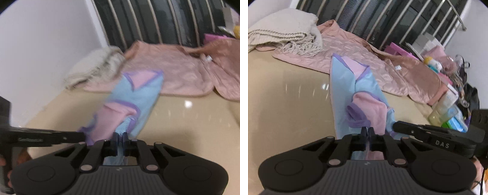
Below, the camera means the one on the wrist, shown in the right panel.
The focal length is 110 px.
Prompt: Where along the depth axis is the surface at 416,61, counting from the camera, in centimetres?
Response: About 56.4 centimetres.

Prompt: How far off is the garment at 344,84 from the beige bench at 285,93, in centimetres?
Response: approx 14.3 centimetres

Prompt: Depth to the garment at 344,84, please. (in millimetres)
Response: 273 millimetres.

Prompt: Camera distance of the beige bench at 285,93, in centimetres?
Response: 17.7 centimetres or so.

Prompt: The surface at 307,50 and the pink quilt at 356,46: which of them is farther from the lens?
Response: That would be the pink quilt at 356,46.

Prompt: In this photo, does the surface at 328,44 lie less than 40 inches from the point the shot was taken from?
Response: yep

